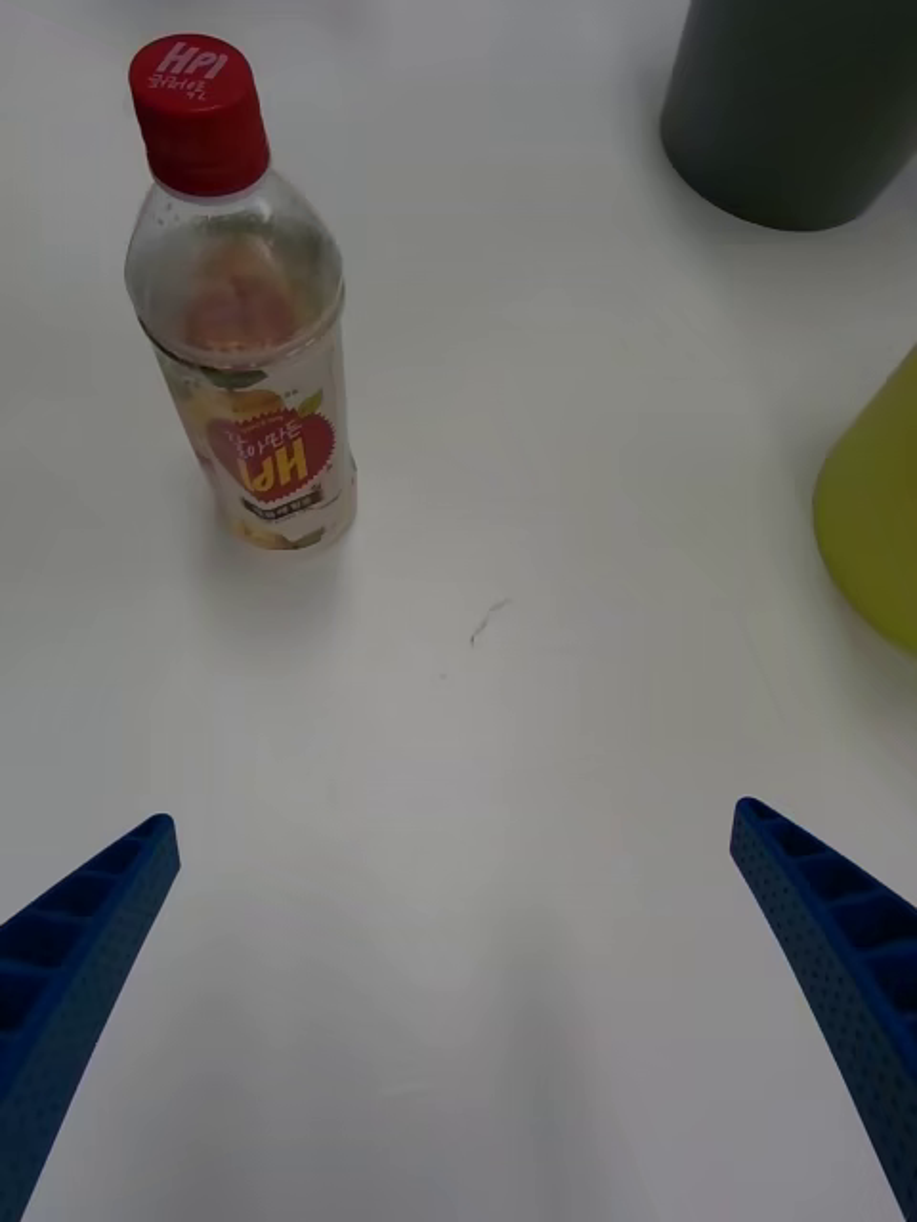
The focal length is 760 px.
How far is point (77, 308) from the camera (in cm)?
39.3
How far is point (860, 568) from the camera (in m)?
0.365
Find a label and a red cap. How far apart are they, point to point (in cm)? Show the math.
Label: at (281, 451), depth ≈ 27.9 cm
Red cap: at (199, 111), depth ≈ 17.4 cm
Gap across the image ≈ 5.7 cm
Depth gap = 27.9 - 17.4 = 10.5 cm
Total distance = sqrt(gap across the image^2 + depth gap^2) = sqrt(5.7^2 + 10.5^2) = 11.9 cm
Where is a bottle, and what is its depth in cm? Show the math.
Location: (239, 298)
Edges: (146, 333), (338, 252)
Size in the image = sqrt((338 - 146)^2 + (333 - 252)^2) = 208 px
Actual size ≈ 6.4 cm
Distance = focal length * actual size / size in the image = 760 * 6.4 / 208 = 23.4 cm
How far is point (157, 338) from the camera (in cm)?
23.0
